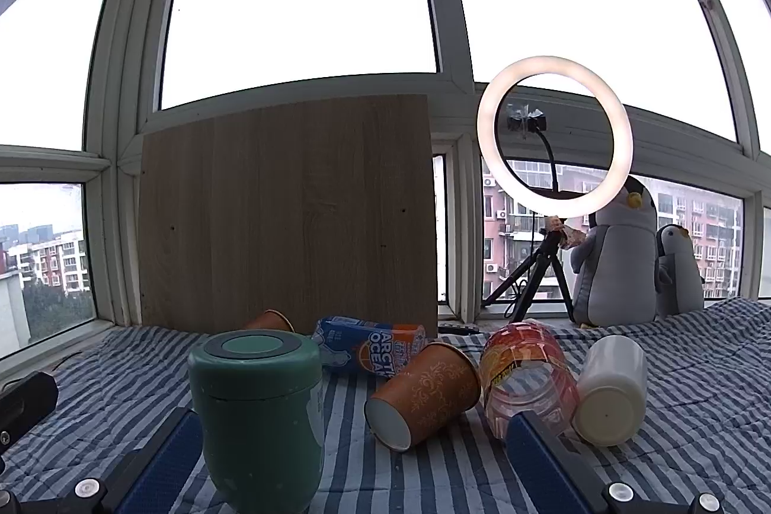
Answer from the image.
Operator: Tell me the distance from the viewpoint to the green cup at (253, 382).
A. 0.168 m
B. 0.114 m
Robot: A
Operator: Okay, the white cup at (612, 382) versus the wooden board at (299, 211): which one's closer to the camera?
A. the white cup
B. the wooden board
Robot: A
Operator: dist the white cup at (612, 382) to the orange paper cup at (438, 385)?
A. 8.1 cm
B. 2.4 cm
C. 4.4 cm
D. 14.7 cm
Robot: D
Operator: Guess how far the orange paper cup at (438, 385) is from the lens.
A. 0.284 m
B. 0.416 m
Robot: A
